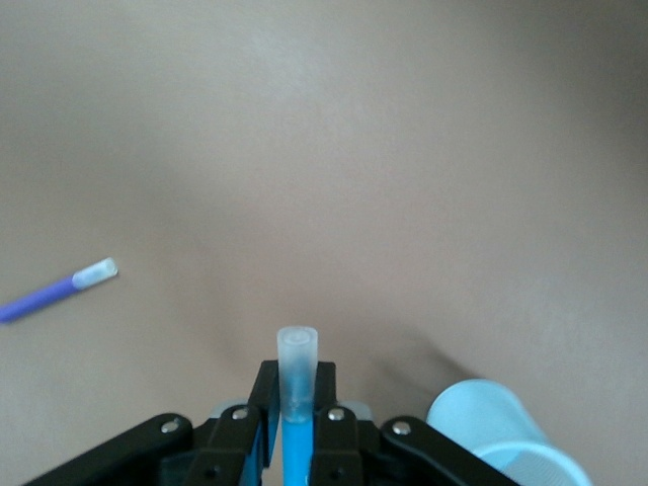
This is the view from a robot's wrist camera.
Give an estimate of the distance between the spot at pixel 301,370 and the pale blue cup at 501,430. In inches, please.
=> 7.0 in
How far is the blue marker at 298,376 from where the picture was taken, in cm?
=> 14.5 cm
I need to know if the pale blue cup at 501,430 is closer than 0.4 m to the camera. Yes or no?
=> yes
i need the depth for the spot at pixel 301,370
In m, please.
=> 0.145 m
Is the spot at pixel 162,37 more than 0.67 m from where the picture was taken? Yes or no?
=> no
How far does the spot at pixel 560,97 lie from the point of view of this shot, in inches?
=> 12.0 in
